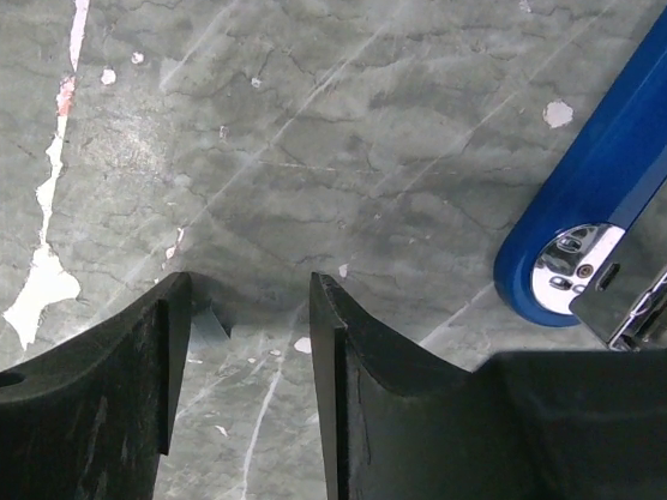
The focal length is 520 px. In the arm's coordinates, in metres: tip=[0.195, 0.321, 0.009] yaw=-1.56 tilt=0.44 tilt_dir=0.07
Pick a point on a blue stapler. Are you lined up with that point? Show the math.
Blue stapler: at (625, 251)
Where the gripper would land: (250, 281)
Error right in the picture ≈ 0.089 m
Error up in the picture ≈ 0.023 m
Picture right, in the arm's axes = (cos(yaw), sin(yaw)) = (cos(-1.56), sin(-1.56)) = (0.011, -1.000)
Picture up, in the arm's axes = (-sin(yaw), cos(yaw)) = (1.000, 0.011)
Move = error right · picture right + error up · picture up = 0.089 · (0.011, -1.000) + 0.023 · (1.000, 0.011) = (0.024, -0.089) m
New position = tip + move = (0.195, 0.321) + (0.024, -0.089) = (0.219, 0.232) m
Length of the move = √(0.024² + (-0.089)²) = 0.092 m
Lined up (within 0.02 m)? 0.092 ≥ 0.02, so no
